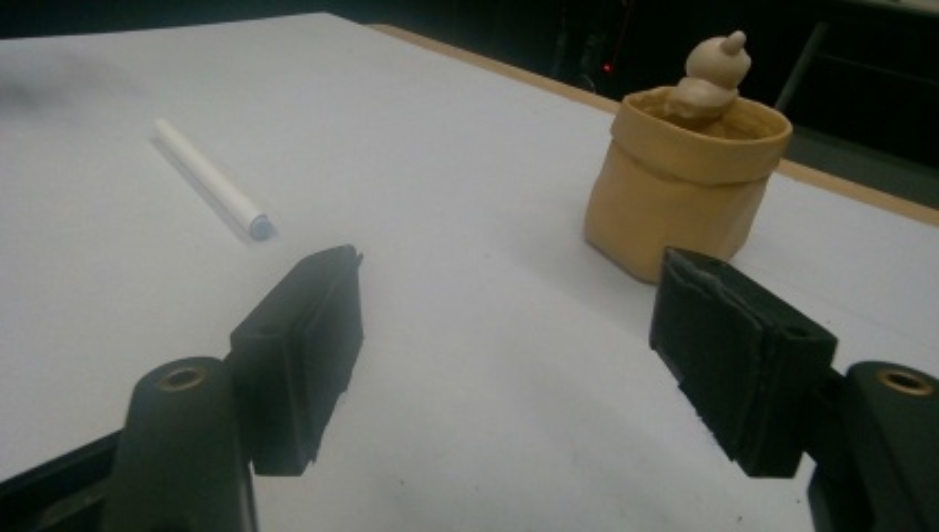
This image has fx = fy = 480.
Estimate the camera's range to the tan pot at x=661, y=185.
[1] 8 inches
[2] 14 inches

[1] 8 inches

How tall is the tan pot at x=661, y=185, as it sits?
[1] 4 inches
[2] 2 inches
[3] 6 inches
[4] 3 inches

[4] 3 inches

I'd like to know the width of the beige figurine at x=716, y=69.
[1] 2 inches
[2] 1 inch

[2] 1 inch

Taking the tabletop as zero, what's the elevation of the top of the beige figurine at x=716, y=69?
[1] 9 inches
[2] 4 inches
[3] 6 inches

[2] 4 inches

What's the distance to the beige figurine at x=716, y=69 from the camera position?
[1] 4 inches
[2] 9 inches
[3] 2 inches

[2] 9 inches

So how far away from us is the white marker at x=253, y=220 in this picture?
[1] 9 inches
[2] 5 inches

[1] 9 inches

